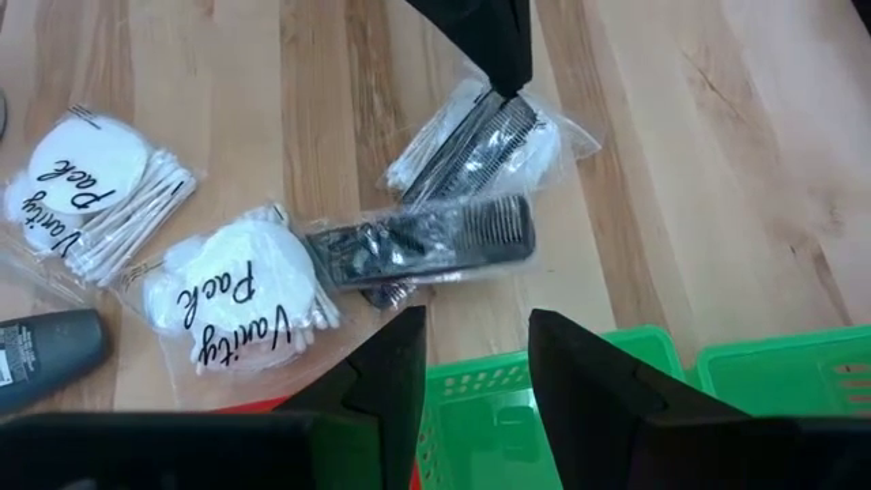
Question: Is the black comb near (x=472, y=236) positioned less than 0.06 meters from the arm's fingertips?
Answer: no

